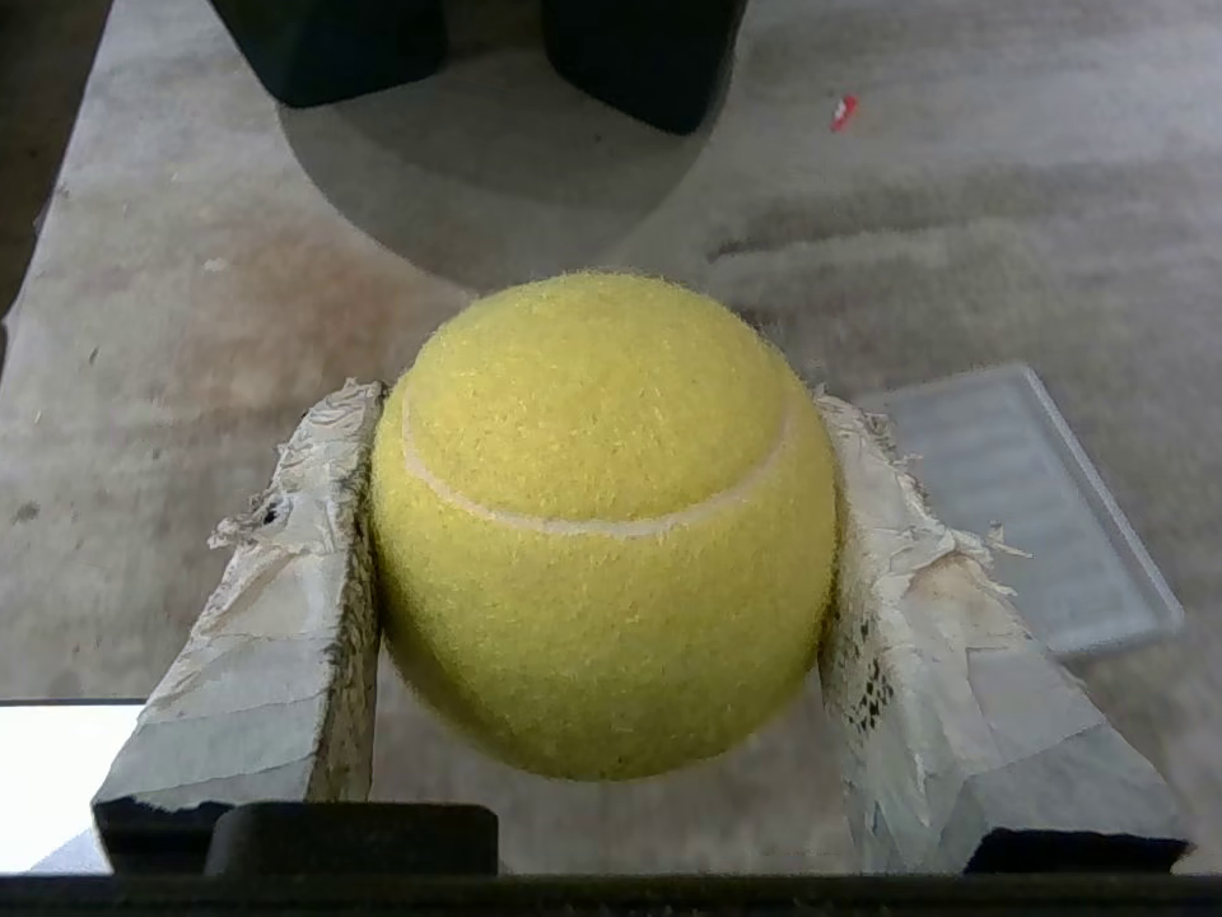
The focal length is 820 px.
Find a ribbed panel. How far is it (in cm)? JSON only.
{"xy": [1027, 510], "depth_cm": 71.5}
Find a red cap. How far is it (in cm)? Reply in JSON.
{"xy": [843, 113], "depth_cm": 96.6}
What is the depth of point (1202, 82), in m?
0.941
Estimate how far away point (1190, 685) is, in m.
0.637
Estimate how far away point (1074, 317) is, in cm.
80.4
